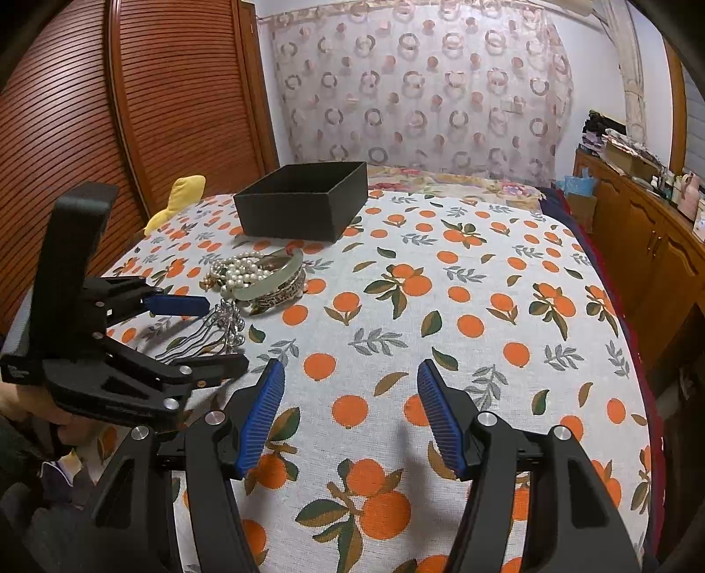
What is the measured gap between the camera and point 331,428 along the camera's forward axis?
14.0 cm

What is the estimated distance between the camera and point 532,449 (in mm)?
62

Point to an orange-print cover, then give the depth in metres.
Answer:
[484,308], 0.194 metres

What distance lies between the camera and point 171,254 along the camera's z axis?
1.060 ft

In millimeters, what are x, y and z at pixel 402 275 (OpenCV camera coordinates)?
(45, -19, 234)

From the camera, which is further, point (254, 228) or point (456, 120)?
point (456, 120)

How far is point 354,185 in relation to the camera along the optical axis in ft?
1.005

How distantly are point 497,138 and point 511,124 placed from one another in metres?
0.170

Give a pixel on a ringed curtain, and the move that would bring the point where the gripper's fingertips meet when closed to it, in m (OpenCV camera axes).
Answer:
(418,88), offset (0.489, -1.552, 1.362)

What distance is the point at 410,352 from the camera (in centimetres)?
17.3

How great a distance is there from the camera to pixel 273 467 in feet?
0.404

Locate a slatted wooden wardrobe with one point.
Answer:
(131, 110)

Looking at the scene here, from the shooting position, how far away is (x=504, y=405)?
5.29 inches

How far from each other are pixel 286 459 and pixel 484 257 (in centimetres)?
24.1

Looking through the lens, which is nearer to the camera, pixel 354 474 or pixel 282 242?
pixel 354 474

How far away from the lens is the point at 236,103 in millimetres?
976

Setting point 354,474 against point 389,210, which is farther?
point 389,210

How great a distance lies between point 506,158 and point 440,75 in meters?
0.784

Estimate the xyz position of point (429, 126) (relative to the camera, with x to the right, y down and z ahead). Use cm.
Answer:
(58.2, -127.4, 166.9)

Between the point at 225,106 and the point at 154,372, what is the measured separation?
131.6 centimetres
